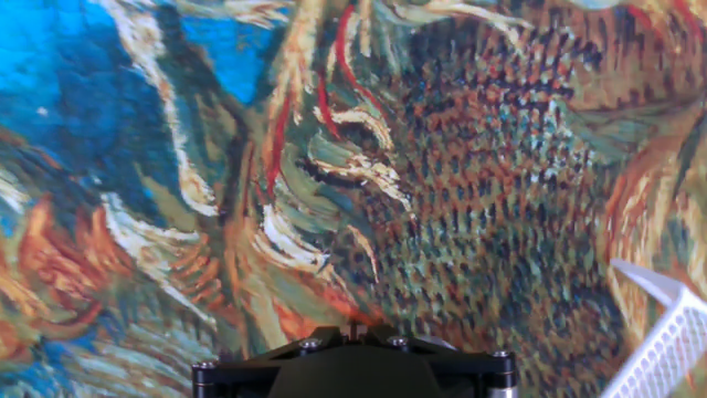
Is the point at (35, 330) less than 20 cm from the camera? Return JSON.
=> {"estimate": false}
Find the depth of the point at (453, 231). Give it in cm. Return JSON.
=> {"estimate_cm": 28}
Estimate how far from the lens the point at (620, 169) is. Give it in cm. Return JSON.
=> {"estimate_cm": 28}
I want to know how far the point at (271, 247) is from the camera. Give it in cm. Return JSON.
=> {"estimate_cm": 27}
